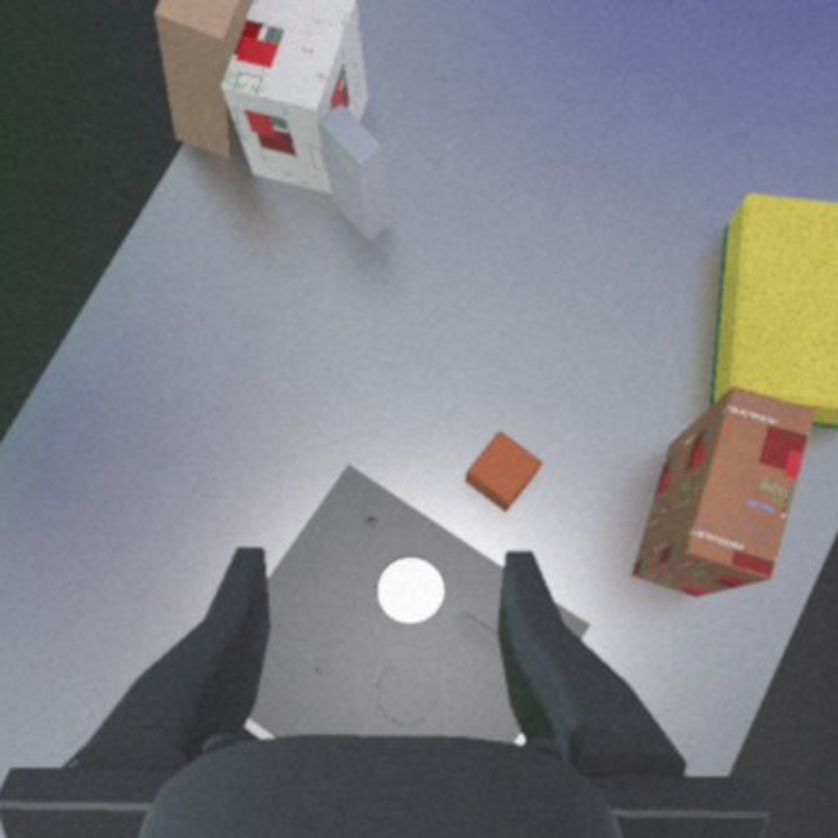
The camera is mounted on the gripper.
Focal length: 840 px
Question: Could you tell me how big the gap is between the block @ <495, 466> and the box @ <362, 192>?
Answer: About 13.1 centimeters.

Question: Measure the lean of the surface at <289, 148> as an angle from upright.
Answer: About 0°.

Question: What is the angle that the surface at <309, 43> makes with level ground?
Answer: About 0°.

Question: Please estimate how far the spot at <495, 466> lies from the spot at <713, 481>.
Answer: About 10.7 centimeters.

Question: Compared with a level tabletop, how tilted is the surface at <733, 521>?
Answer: About 0°.

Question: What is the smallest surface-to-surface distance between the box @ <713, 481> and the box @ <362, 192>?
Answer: About 18.9 centimeters.

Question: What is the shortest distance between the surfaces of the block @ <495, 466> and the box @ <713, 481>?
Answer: About 5.9 centimeters.

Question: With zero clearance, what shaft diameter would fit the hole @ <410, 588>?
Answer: About 3.2 centimeters.

